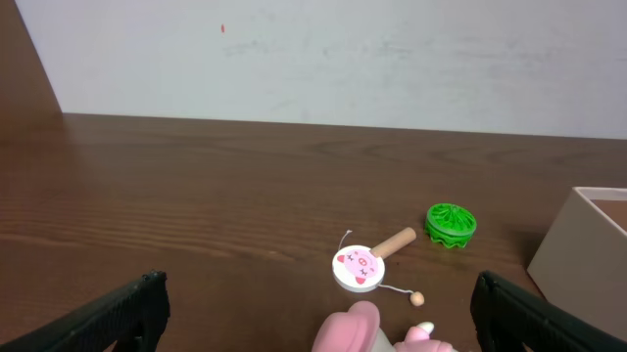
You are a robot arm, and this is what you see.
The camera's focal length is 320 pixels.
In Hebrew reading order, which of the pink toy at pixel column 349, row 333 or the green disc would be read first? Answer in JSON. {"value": "the green disc"}
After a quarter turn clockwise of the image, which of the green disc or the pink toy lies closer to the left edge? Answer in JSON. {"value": "the pink toy"}
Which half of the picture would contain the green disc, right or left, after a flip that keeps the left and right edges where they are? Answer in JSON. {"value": "right"}
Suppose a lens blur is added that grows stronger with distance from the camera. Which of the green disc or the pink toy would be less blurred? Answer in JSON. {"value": "the pink toy"}
